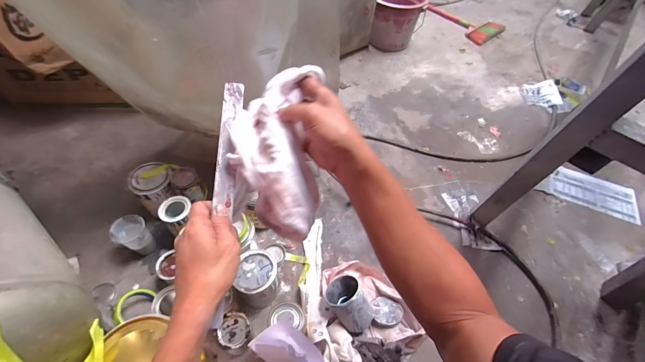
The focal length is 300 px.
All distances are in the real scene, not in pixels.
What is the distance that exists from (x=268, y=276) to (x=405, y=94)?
956 millimetres

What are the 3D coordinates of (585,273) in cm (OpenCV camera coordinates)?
(71.0, 25.0, 82.0)

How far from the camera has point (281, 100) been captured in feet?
1.251

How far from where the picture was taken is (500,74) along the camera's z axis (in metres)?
1.419

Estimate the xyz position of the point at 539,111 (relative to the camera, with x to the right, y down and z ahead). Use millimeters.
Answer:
(884, -282, 1238)

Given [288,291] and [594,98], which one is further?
[288,291]

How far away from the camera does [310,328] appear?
2.153 feet

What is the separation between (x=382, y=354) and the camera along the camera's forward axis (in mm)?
622

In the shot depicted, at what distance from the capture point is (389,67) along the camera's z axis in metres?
1.441

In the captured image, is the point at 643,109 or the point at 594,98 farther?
the point at 643,109

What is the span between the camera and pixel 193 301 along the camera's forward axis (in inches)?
11.49

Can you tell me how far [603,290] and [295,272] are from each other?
0.799 metres

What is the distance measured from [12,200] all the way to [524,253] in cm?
115.0

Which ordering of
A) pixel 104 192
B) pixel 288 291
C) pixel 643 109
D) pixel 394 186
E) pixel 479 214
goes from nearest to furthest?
pixel 394 186
pixel 288 291
pixel 479 214
pixel 104 192
pixel 643 109

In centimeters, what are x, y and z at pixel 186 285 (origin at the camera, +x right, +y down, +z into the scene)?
(-13.4, 10.4, 30.0)

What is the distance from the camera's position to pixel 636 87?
0.489 m

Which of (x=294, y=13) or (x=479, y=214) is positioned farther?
(x=479, y=214)

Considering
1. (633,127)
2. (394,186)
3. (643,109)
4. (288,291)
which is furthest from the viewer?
(643,109)

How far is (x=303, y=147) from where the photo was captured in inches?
15.01

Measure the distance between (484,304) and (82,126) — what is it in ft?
4.537

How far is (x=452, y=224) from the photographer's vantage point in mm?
897

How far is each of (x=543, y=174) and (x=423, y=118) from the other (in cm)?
58.7

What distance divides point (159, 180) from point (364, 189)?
2.189 feet
